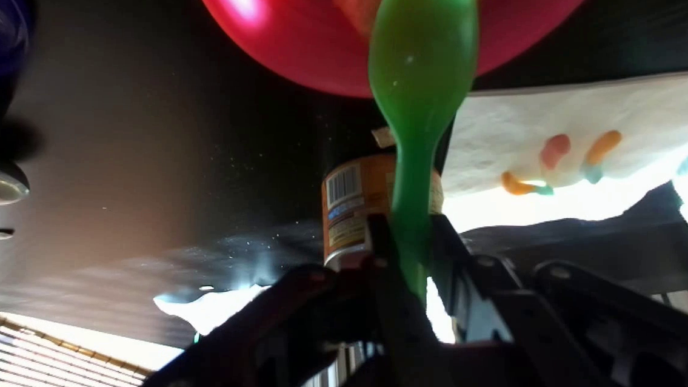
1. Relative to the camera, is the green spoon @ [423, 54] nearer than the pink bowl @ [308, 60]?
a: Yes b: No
a
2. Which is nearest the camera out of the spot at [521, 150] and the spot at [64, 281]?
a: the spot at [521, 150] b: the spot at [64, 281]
a
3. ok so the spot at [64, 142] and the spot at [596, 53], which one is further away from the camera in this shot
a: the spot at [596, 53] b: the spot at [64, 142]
b
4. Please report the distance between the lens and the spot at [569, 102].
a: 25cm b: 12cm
a
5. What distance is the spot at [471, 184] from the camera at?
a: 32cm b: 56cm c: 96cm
a
